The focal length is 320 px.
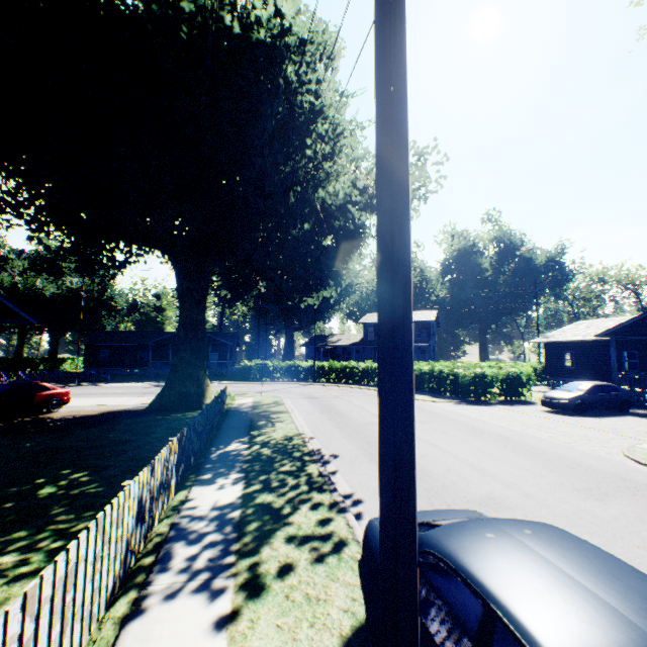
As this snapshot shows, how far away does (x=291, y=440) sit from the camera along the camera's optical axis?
11.5 meters

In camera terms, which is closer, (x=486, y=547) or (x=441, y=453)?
(x=486, y=547)

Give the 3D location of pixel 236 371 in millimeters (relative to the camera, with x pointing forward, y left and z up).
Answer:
(57250, 15475, -8498)

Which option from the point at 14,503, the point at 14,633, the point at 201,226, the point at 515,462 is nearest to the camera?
the point at 14,633

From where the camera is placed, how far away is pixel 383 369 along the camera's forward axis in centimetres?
189

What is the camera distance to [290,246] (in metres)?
19.8

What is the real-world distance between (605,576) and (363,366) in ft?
105

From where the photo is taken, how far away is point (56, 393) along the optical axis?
17.0m

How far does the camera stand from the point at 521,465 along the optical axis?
9.22 m

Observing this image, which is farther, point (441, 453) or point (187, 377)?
point (187, 377)

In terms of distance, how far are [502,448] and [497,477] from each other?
3.04 meters

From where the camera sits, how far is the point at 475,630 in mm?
2064

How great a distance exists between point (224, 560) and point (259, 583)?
2.57 ft

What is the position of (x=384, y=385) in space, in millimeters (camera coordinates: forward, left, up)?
(1881, -356, -361)

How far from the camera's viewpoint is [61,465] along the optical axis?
29.8 ft

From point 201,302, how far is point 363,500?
15239 mm

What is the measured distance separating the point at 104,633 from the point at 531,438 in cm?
1340

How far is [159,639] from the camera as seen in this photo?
3.47m

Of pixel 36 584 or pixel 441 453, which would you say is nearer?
pixel 36 584

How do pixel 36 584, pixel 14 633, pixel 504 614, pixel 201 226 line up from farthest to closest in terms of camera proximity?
pixel 201 226 > pixel 36 584 > pixel 14 633 > pixel 504 614

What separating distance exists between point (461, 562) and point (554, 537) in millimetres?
977

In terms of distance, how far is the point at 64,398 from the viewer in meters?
17.4

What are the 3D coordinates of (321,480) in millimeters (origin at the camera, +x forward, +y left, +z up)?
(7820, 37, -3800)
